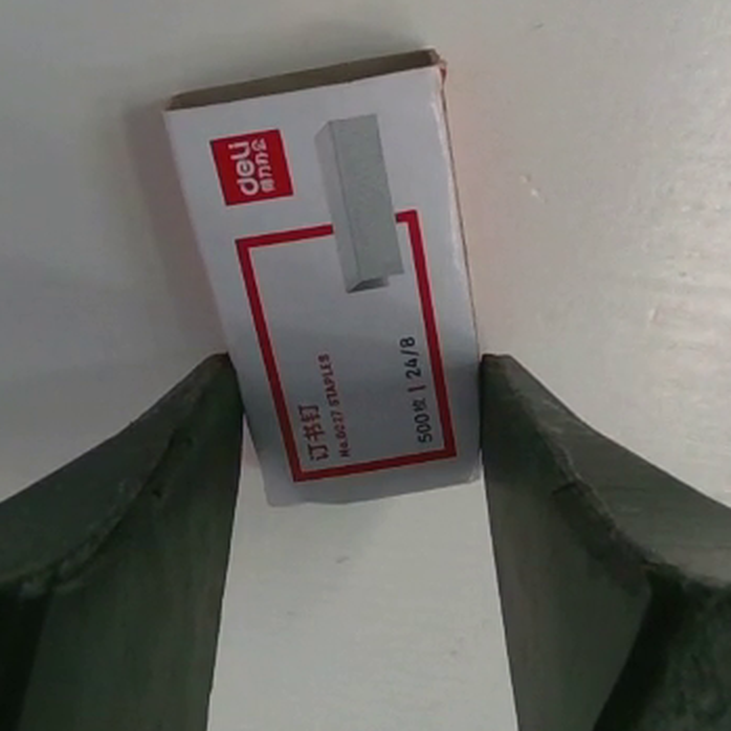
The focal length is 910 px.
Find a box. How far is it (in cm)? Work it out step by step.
Pixel: (311, 149)
Endpoints: (219, 307), (464, 262)
Span in the image = sqrt((464 - 219)^2 + (307 - 262)^2) = 249 px
Real span ≈ 3.7 cm
Distance = focal length * real span / span in the image = 910 * 3.7 / 249 = 13.5 cm
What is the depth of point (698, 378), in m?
0.158
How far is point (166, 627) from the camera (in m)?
0.090
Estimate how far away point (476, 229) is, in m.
0.145
